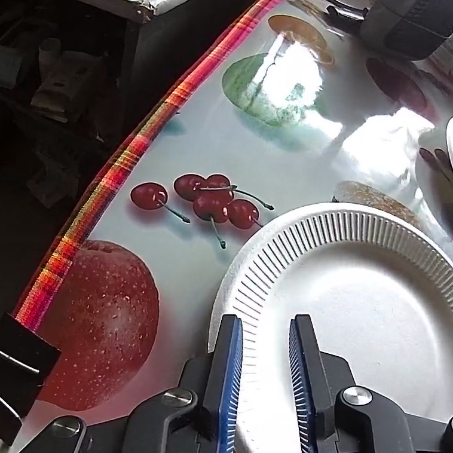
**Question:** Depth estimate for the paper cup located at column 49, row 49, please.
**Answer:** 46.9 centimeters

